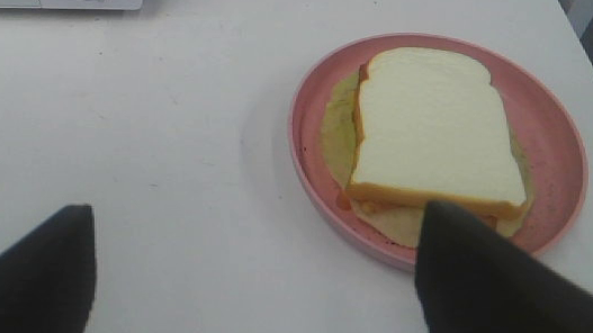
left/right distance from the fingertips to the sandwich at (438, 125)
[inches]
right 5.1 in

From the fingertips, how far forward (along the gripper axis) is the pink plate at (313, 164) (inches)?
10.3 in

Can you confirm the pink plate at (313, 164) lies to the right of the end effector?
yes

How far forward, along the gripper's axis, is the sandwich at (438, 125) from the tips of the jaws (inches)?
9.8 in

